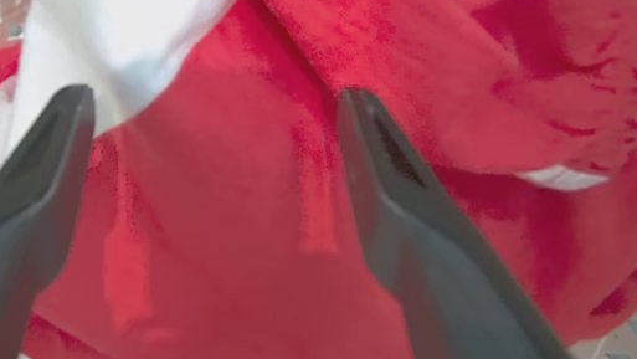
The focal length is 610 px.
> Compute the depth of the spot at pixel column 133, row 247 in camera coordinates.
123 millimetres
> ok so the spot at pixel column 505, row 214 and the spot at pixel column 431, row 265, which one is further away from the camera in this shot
the spot at pixel column 505, row 214
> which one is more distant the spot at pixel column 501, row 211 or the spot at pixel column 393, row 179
the spot at pixel column 501, row 211
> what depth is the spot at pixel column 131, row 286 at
127 millimetres
